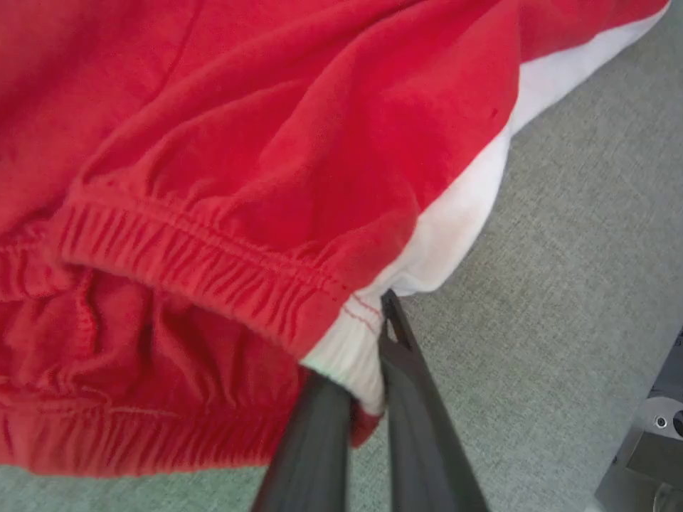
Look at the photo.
Tell me how far into the scene the spot at pixel x=156, y=60 sits, measured from the camera.
A) 26cm
B) 13cm
Answer:
B
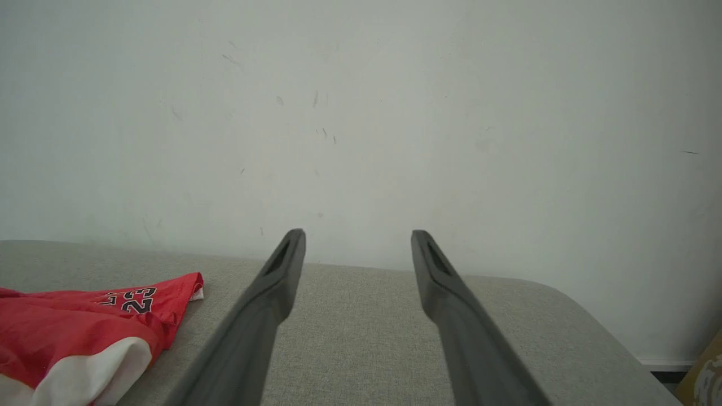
Tell me how far into the scene the spot at pixel x=108, y=233 sits, measured from the camera.
A) 63cm
B) 111cm
Answer:
A
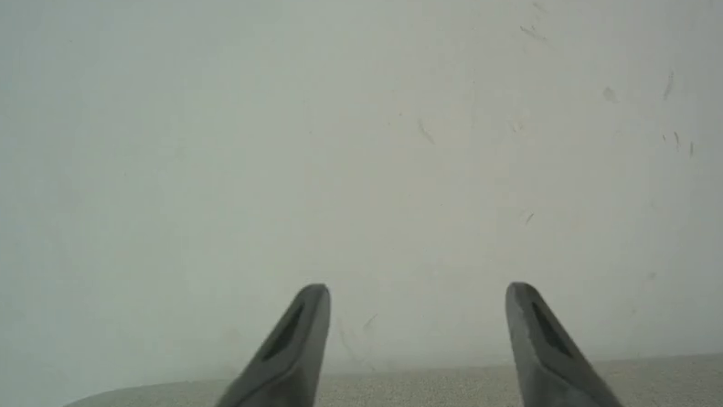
Tell me how far into the scene the spot at pixel x=90, y=325 sits, measured from the camera.
A) 37cm
B) 63cm
Answer:
B
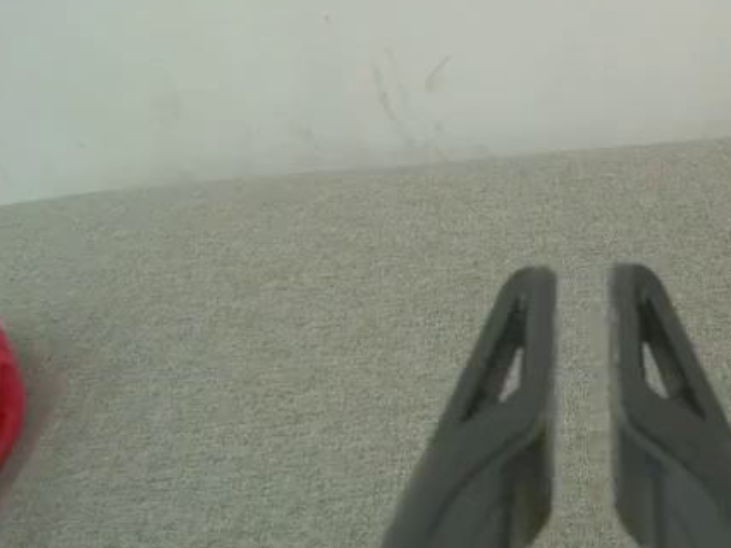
Tell me how far into the scene the spot at pixel x=150, y=316 sits, measured from the camera.
A) 72cm
B) 130cm
C) 40cm
Answer:
C
